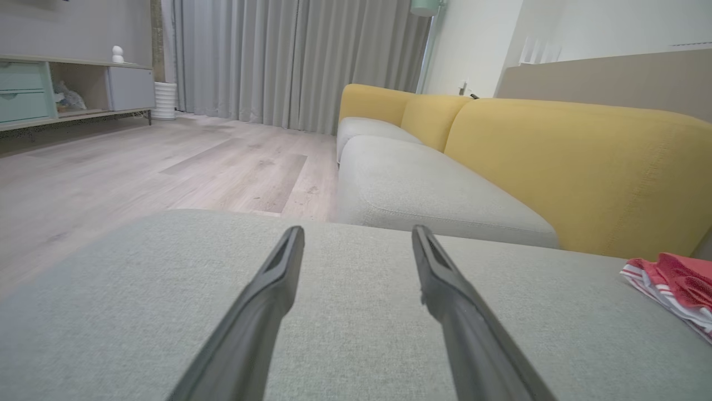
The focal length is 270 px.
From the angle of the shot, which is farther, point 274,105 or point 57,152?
point 274,105

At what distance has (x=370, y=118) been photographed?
283.6 centimetres

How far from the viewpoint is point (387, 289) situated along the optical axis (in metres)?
0.289

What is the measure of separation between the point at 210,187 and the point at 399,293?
54.12 inches

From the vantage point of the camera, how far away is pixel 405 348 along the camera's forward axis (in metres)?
0.224

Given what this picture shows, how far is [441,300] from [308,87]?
12.215ft

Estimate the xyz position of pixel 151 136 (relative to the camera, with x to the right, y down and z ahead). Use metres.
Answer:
(-1.615, -0.601, 2.096)

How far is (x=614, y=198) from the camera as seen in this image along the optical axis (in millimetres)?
637

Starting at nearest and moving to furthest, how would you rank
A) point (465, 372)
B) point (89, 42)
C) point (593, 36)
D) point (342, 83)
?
point (465, 372), point (593, 36), point (89, 42), point (342, 83)

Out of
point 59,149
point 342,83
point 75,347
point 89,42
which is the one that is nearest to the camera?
point 75,347

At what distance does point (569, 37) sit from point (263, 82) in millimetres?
3047

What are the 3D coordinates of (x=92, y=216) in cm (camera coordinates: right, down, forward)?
(-98.0, 1.5, 97.3)

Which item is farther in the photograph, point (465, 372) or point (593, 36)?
point (593, 36)

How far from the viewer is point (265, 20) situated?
307.5 centimetres

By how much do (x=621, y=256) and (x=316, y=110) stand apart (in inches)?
133.66

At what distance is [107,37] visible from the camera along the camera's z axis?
2119mm

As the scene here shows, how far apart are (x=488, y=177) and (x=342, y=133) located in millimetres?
1233

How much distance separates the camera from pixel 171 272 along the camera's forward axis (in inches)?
10.70

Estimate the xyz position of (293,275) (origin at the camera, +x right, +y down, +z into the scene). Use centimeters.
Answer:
(-2.0, 2.1, 8.9)

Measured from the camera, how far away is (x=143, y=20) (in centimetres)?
245.6

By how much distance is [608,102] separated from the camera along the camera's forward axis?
0.976 meters

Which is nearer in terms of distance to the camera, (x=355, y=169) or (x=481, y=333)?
(x=481, y=333)

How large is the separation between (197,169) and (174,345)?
1653mm
